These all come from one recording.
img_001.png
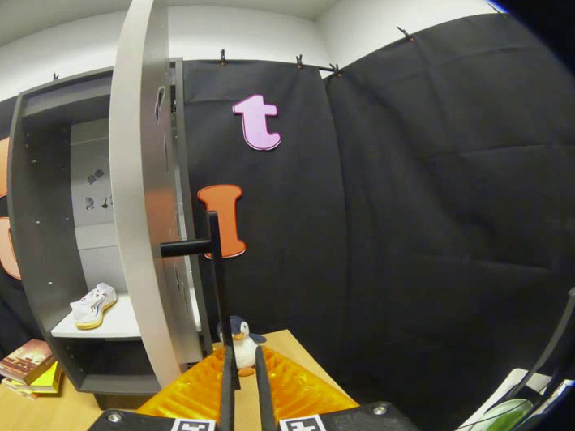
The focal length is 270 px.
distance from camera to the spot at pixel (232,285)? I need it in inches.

Around 15.4in.

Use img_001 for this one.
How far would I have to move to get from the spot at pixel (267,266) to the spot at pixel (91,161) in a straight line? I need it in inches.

They're about 12.0in apart.

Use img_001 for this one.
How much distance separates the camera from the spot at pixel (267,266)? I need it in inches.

Roughly 16.2in from the viewpoint.

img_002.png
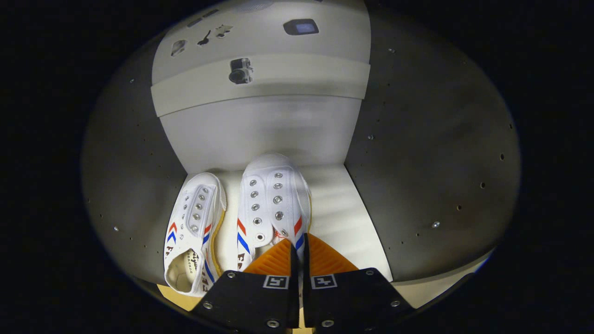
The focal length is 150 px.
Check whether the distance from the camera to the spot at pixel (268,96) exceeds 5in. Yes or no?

yes

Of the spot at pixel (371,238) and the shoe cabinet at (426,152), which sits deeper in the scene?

The spot at pixel (371,238) is more distant.

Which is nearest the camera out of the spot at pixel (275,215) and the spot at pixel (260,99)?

Looks like the spot at pixel (275,215).

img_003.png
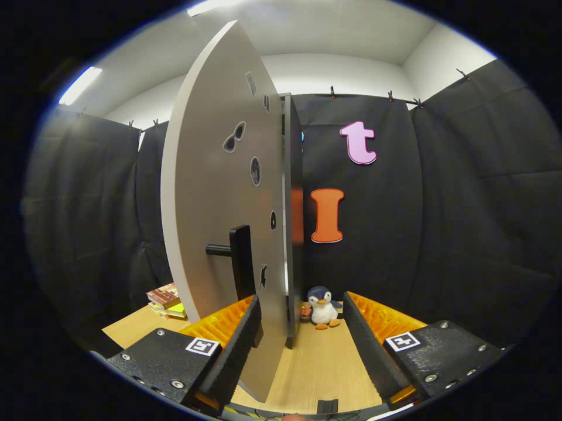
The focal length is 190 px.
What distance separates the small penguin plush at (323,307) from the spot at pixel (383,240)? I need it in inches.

Approximately 18.5in.

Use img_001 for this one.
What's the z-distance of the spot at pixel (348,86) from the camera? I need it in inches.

It's 16.5in away.

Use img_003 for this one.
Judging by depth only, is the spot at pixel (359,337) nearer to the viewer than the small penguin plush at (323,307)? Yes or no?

yes

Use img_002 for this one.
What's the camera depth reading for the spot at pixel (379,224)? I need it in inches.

Close to 7.2in.

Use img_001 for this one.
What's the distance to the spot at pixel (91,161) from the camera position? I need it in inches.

8.6in.

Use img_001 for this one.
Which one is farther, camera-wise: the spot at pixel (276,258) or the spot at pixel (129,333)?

I'd go with the spot at pixel (276,258).

